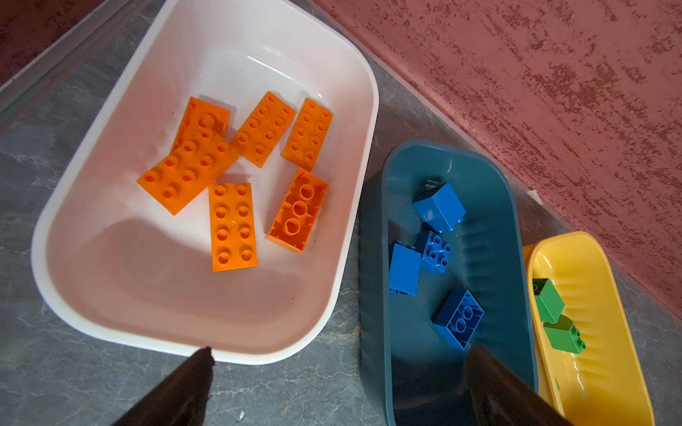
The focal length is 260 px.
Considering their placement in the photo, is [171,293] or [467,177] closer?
[171,293]

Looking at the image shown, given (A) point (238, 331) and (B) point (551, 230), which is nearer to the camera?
(A) point (238, 331)

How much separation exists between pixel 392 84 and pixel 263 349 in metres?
0.307

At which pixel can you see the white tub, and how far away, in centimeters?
[94, 316], 13.0 centimeters

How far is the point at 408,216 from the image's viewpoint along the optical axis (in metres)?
0.292

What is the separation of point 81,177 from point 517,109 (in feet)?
1.394

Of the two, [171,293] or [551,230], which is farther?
[551,230]

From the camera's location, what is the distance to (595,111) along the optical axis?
292 mm

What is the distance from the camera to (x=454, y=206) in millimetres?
281

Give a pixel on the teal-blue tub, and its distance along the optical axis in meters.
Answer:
(376, 288), 0.203 meters

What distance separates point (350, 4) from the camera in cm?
31.4

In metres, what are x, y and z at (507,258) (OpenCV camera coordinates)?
(0.173, 0.044, 0.269)

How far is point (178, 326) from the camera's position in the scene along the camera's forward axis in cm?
16.0

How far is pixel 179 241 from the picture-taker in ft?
0.661

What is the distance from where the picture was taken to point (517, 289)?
0.258 m

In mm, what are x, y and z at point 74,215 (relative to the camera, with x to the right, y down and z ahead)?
(-145, 1, 138)

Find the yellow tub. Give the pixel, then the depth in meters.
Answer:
(594, 384), 0.338 meters

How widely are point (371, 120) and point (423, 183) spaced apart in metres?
0.118

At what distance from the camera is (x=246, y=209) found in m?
0.205

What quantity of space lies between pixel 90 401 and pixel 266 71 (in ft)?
0.908
